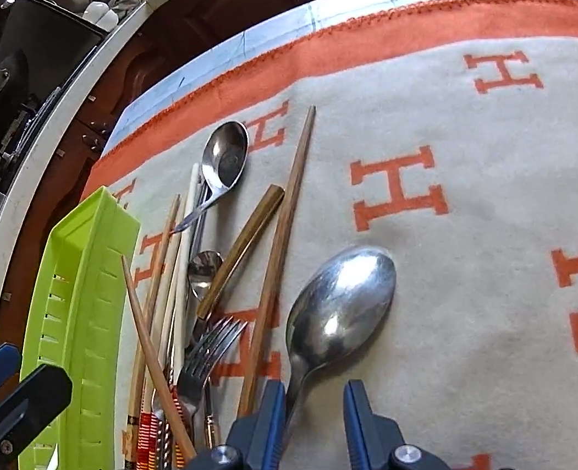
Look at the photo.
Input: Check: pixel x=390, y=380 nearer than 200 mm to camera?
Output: yes
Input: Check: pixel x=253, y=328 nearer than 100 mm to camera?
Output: no
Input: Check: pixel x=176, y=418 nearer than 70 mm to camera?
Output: no
